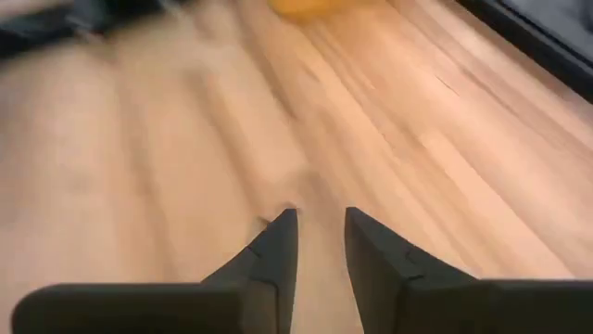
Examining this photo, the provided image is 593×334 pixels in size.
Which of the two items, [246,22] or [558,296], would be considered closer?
[558,296]

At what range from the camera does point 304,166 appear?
262 millimetres

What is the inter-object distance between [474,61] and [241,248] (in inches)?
11.49

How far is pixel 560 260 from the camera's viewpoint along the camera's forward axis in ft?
0.673

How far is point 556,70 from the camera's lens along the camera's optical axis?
0.931ft

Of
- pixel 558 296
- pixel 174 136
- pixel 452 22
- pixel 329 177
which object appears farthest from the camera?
pixel 452 22

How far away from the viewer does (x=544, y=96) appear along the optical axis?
274 millimetres

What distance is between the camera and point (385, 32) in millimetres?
337

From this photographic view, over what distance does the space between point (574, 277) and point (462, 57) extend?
0.715 ft

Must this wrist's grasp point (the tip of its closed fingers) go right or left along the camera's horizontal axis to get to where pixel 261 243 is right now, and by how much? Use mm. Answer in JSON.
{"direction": "left", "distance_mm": 19}

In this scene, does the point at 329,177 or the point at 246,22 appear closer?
the point at 329,177

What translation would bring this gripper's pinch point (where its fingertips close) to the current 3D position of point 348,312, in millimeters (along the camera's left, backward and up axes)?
(-27, -93, -78)

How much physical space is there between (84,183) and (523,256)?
0.366m

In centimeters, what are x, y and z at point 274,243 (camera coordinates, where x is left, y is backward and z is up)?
(0.5, -7.5, -1.9)

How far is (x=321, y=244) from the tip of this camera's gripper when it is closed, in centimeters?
12.4

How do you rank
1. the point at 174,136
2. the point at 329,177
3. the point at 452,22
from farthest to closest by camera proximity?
the point at 452,22, the point at 174,136, the point at 329,177

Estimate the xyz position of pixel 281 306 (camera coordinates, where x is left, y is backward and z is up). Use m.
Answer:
(0.003, -0.062, -0.029)

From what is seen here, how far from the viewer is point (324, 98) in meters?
0.298

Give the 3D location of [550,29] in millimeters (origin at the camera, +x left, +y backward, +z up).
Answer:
(-256, -296, 139)

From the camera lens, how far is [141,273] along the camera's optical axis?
229mm

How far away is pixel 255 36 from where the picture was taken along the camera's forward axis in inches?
13.99

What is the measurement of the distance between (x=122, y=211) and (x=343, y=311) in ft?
0.653

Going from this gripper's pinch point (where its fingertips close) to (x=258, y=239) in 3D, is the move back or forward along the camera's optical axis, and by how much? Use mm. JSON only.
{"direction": "back", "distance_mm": 33}

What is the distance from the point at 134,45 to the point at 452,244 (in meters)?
0.405

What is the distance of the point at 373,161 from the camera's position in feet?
0.845

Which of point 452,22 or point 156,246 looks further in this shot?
point 452,22

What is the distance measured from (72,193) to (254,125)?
0.581ft
